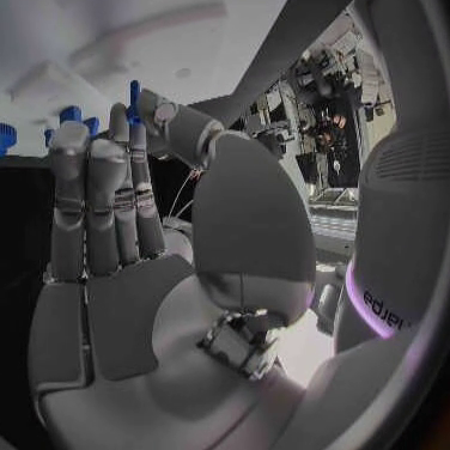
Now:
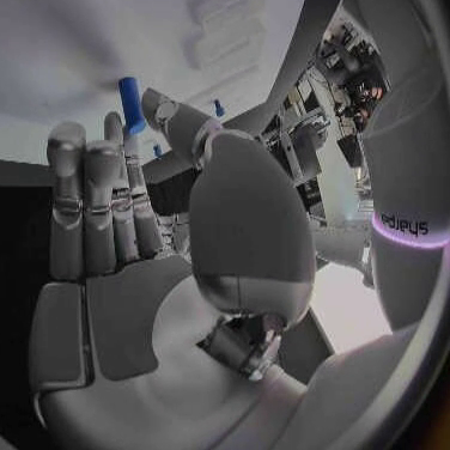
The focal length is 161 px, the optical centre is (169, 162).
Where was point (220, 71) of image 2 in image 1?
out of view
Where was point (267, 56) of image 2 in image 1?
out of view
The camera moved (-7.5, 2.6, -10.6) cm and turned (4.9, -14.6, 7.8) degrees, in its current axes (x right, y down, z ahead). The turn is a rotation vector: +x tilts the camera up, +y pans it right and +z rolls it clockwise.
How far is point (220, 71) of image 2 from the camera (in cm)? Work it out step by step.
Same point in image 1: out of view, so can't triangulate
Depth by eye: about 17.8 cm
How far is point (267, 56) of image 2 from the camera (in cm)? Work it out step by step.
Same point in image 1: out of view, so can't triangulate
Depth by eye: about 17.3 cm
